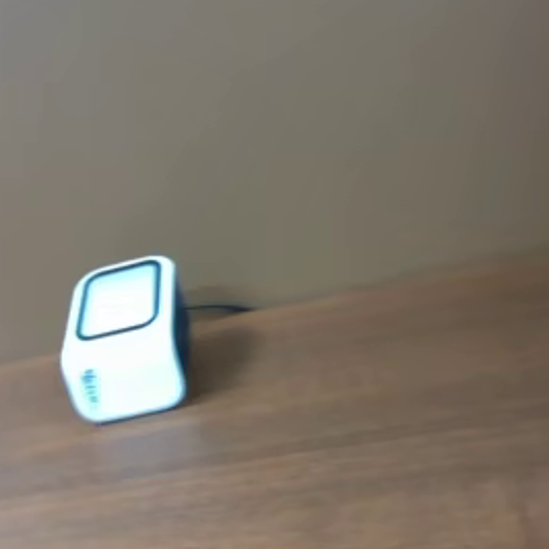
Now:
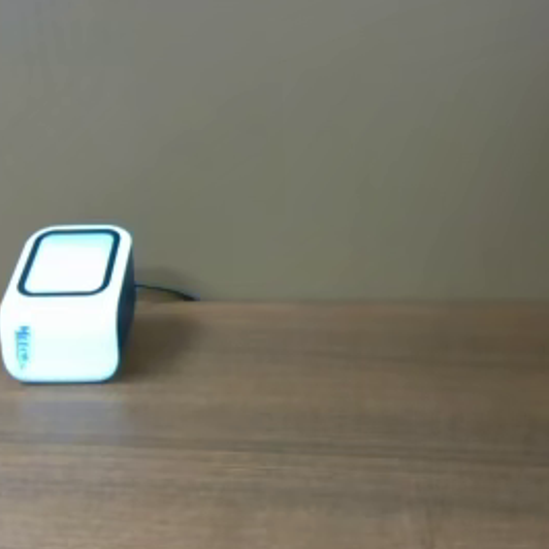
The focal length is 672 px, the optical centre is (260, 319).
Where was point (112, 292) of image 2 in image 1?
[164, 319]
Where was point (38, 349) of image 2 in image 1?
[105, 389]
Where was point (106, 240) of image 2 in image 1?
[149, 271]
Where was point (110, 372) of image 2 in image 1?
[177, 397]
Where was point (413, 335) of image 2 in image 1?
[472, 298]
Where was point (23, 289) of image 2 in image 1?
[81, 335]
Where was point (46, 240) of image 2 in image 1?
[94, 283]
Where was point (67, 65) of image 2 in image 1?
[77, 112]
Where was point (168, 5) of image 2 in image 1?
[158, 31]
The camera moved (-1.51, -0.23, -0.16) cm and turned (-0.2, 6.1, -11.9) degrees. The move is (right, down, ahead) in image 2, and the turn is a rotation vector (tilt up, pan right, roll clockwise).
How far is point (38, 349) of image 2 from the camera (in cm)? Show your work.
In image 1: (105, 389)
Lens distortion: small
Corrected for the turn = (105, 389) rotated by (0.2, -6.1, 11.9) degrees = (17, 347)
Parallax in x = 17 - 38 = -21 px
Pixels from centre = 17 - 260 = -243 px
Depth = (focal length · move right - pixels from centre · move ahead) / parallax = (672 · (-1.51) - (-243) · (-0.16)) / (-21) = (-1014.72 - 38.88) / (-21) = -1053.6 / (-21) = 50.2 cm
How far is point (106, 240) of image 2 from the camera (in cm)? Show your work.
In image 1: (149, 271)
Lens distortion: small
Corrected for the turn = (149, 271) rotated by (0.2, -6.1, 11.9) degrees = (87, 238)
Parallax in x = 87 - 106 = -19 px
Pixels from centre = 87 - 260 = -173 px
Depth = (focal length · move right - pixels from centre · move ahead) / parallax = (672 · (-1.51) - (-173) · (-0.16)) / (-19) = (-1014.72 - 27.68) / (-19) = -1042.4 / (-19) = 54.9 cm
